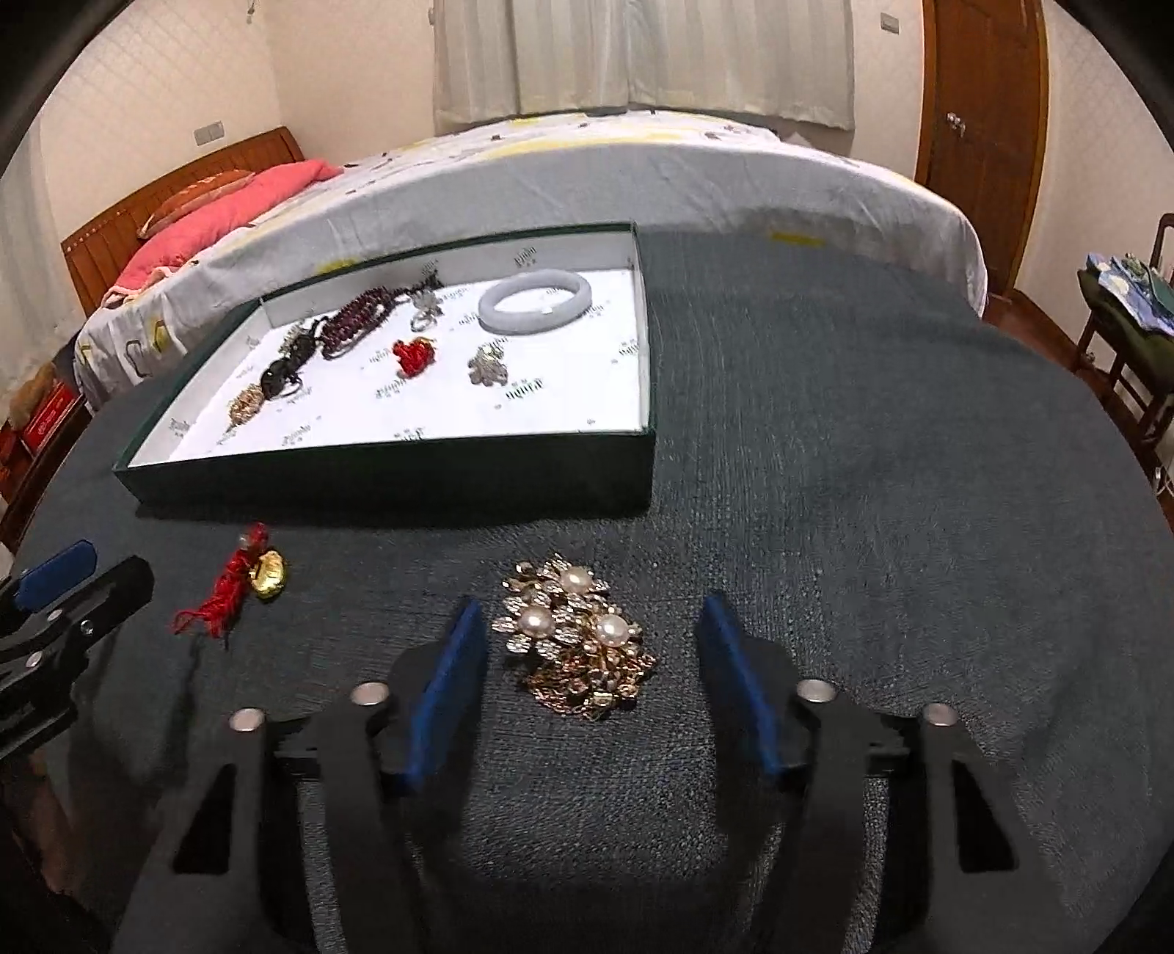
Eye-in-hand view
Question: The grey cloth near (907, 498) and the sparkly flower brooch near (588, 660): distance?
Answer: 0.131 m.

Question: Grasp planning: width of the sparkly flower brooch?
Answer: 0.030 m.

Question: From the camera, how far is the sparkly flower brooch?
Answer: 0.112 m.

